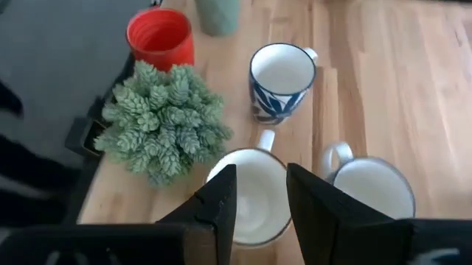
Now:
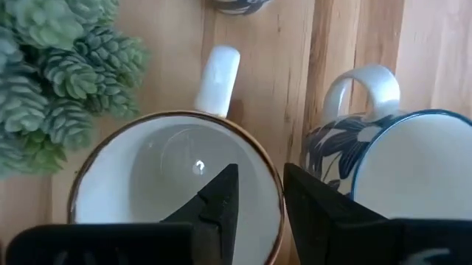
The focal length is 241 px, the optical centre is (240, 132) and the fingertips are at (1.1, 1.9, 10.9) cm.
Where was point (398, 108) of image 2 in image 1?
[351, 160]
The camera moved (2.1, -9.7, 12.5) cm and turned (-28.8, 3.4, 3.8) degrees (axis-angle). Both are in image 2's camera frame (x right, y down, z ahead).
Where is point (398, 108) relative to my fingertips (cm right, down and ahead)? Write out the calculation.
Match in image 1: (351, 160)
Lens distortion: small
With the camera's turn undone = (351, 160) rotated by (28.8, -3.4, -3.8) degrees = (339, 27)
Shift in y = 27 - 108 = -81 px
Pixels from centre = 27 - 132 = -105 px
Depth = (focal length * move down - pixels from centre * move ahead) / shift = (241 * (-9.7) - (-105) * 12.5) / (-81) = (-2337.7 - (-1312.5)) / (-81) = -1025.2 / (-81) = 12.7 cm
Right of the camera = (x - centre x) * depth / focal length = (398 - 240) * 12.7 / 241 = 8.3 cm
Down from the camera = (y - centre y) * depth / focal length = (108 - 132) * 12.7 / 241 = -1.3 cm
From the fingertips = (right, down, depth) - fingertips = (8.3, -1.3, 12.7) - (1.1, 1.9, 10.9) = (7.2, -3.2, 1.8) cm
Between the fingers? no
